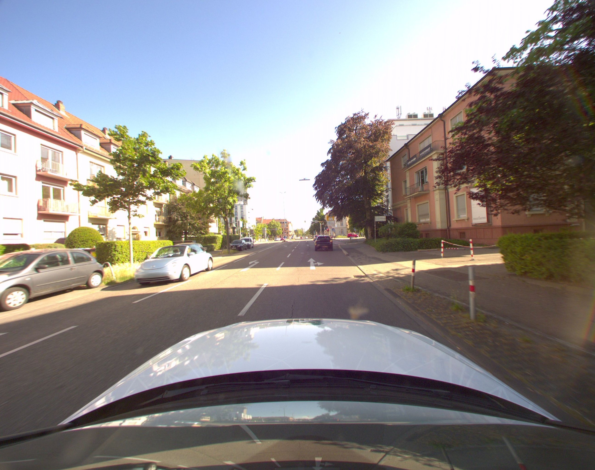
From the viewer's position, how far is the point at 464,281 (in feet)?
20.3

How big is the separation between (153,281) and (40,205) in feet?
55.5

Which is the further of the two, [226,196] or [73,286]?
[226,196]

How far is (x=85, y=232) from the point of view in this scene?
726 inches

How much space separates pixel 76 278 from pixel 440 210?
2354 centimetres

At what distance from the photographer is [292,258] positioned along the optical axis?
15.1 m

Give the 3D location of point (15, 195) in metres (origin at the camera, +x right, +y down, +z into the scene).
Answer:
(-20.34, -2.69, 15.82)

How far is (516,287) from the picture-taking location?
5337mm

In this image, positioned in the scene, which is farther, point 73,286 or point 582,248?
point 73,286

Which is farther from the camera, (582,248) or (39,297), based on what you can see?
(39,297)

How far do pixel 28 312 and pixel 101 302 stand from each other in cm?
158

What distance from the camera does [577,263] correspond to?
15.4 ft

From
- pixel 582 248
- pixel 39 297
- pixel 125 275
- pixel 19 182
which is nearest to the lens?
pixel 582 248

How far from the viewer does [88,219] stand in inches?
826

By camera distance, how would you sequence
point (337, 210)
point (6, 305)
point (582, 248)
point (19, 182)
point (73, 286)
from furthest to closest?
point (337, 210)
point (19, 182)
point (73, 286)
point (6, 305)
point (582, 248)

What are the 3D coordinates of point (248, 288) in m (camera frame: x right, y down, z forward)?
(-1.59, 1.62, 6.63)

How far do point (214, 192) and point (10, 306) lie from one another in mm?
19165

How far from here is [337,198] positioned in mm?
33097

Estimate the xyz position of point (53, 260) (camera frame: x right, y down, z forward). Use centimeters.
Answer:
(-823, 86, 737)

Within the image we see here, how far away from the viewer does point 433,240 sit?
660 inches

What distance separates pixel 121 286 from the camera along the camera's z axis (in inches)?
352

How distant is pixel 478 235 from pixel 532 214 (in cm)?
309

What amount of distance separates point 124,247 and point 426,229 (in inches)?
997
